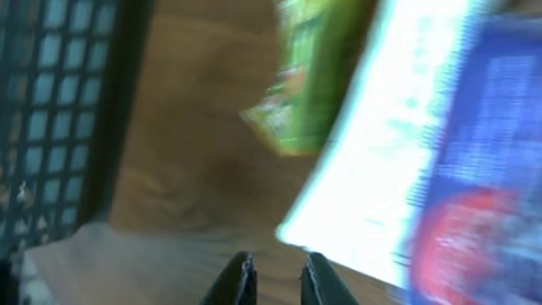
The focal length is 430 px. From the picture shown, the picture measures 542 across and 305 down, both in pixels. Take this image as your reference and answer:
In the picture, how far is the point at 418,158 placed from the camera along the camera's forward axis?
196 mm

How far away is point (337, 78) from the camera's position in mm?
237

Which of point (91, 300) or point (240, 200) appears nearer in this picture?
point (240, 200)

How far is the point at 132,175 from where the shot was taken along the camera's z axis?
46.8 centimetres

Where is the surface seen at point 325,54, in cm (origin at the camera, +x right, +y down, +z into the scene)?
(3.0, -5.3, 22.8)

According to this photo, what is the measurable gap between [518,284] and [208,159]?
0.871ft

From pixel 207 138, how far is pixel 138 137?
0.403ft

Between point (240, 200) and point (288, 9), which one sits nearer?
point (288, 9)

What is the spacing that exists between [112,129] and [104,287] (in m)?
0.193

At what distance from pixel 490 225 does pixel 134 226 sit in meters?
0.385

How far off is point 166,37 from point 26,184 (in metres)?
0.194

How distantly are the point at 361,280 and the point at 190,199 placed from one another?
183mm

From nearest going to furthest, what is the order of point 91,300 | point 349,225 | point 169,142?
point 349,225, point 169,142, point 91,300

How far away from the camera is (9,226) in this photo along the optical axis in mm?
417

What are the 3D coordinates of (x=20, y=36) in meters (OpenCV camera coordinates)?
(-0.209, -0.097, 0.350)

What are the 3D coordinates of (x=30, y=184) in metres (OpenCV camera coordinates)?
(-0.230, 0.030, 0.414)

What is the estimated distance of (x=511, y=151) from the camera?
149mm

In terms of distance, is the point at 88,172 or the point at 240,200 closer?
the point at 240,200

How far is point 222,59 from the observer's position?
13.97 inches

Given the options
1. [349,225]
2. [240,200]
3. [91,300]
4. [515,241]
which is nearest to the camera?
[515,241]

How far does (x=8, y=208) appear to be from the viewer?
0.407m

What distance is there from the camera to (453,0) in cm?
17.6

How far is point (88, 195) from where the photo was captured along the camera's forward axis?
0.475 meters
